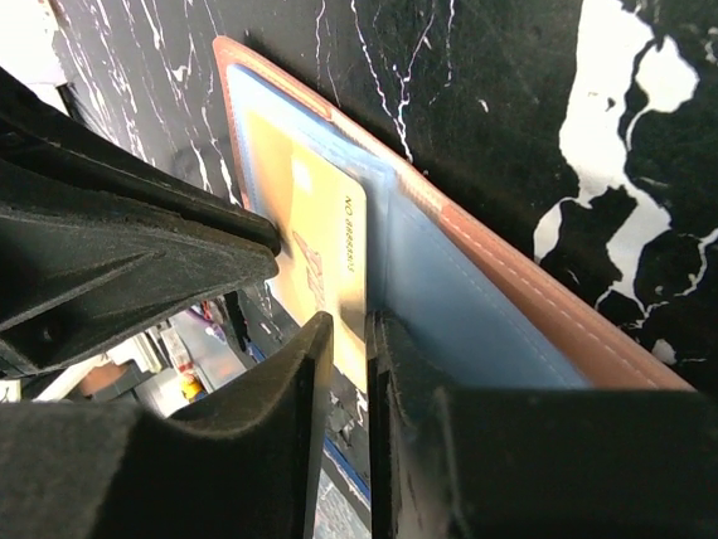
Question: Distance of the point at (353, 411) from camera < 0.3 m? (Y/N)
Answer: Y.

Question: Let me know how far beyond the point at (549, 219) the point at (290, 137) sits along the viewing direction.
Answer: From the viewpoint, the point at (290, 137) is farther than the point at (549, 219) by approximately 0.054 m.

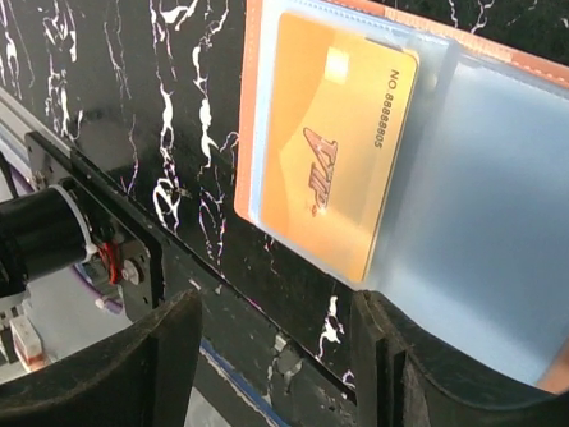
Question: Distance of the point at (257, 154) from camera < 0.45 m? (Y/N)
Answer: Y.

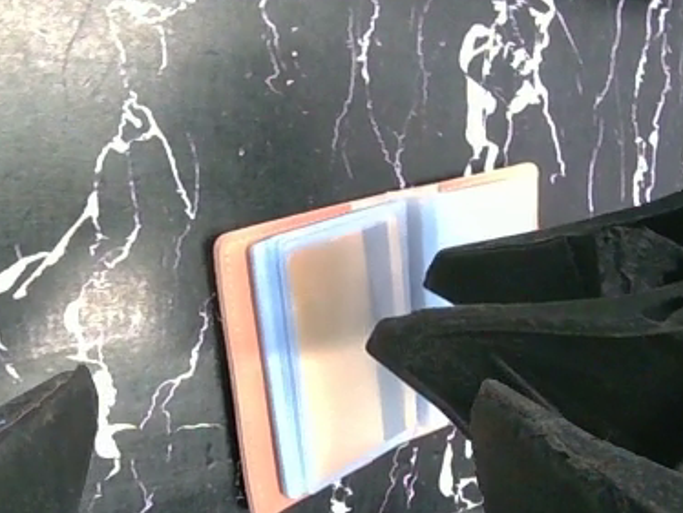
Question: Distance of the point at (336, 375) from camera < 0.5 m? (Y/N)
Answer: Y.

